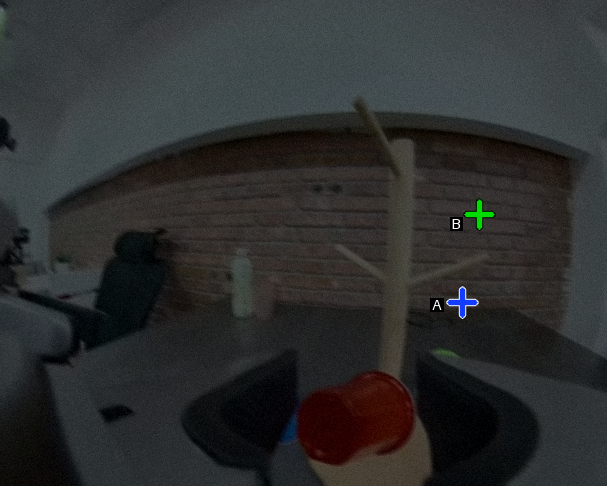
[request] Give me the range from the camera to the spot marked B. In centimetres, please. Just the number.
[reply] 56.0
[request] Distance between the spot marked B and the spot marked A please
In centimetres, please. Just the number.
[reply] 34.0
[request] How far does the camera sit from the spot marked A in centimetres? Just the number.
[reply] 57.8
